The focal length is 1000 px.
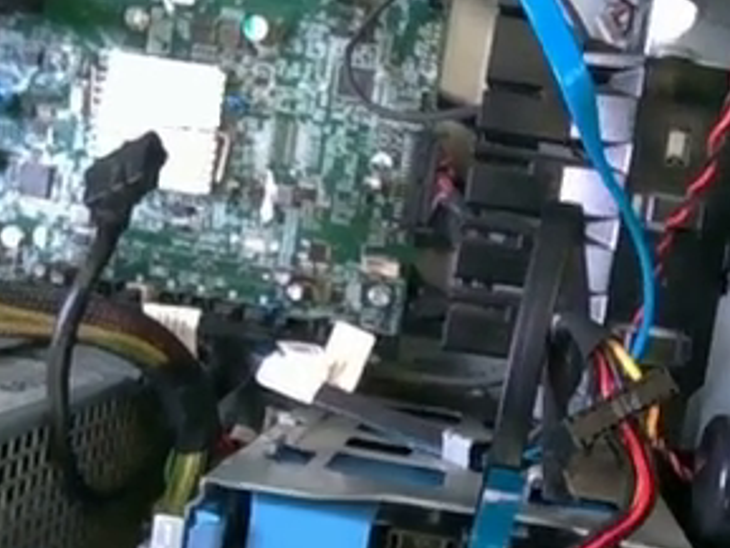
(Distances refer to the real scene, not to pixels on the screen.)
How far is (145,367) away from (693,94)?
0.171 m

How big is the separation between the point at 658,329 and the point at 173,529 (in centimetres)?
13.0

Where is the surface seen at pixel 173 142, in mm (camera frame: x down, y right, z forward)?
(-46, -66, 360)

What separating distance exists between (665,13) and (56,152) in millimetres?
219

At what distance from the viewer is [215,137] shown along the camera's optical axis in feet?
1.178

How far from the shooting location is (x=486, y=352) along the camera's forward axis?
274 mm

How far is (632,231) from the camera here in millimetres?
234

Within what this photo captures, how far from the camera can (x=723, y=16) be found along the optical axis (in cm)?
24.4

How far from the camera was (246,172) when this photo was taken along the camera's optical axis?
1.185 ft

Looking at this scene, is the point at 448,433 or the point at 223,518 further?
the point at 448,433

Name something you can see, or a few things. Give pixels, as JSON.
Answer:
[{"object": "blue ribbon cable", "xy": [569, 71]}]

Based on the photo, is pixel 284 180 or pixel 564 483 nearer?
pixel 564 483

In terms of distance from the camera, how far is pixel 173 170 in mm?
360

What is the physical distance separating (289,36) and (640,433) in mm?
221

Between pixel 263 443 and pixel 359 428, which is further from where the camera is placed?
pixel 359 428

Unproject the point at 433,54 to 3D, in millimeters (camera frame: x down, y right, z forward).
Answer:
(-77, 24, 349)

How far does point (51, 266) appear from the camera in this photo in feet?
1.213

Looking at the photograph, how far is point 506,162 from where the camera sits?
0.904 ft
